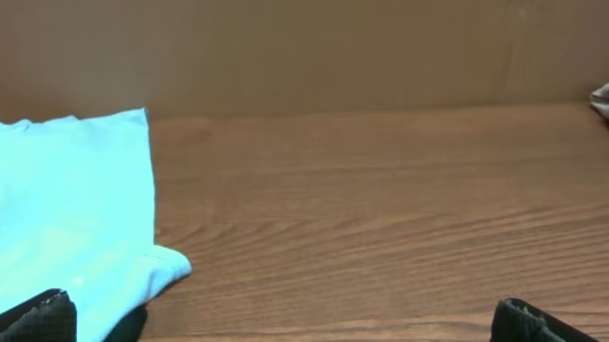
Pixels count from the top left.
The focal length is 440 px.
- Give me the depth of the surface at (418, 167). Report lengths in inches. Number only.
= 19.7
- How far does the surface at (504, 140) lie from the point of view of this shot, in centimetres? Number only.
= 56.0
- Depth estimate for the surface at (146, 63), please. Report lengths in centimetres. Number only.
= 56.2
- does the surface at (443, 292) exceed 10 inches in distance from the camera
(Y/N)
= Y
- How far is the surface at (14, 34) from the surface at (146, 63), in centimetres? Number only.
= 16.1
